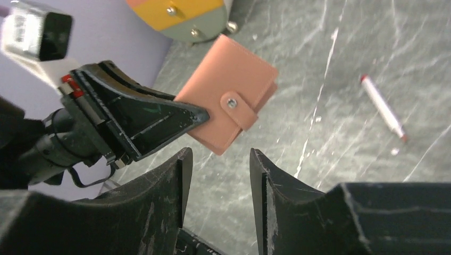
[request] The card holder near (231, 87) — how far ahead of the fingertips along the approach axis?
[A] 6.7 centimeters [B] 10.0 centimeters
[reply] [B] 10.0 centimeters
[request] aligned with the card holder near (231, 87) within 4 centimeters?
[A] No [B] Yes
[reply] [B] Yes
